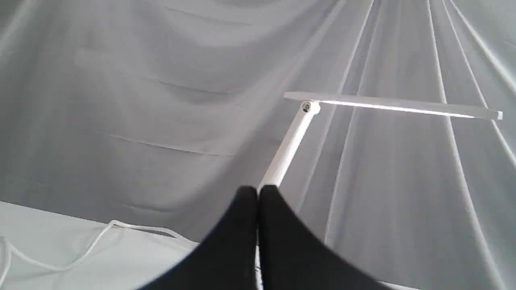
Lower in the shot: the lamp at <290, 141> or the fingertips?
the fingertips
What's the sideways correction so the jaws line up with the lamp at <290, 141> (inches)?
2.3 in to the right
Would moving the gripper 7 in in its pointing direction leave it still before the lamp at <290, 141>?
yes
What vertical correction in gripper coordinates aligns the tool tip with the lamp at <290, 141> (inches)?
5.8 in down
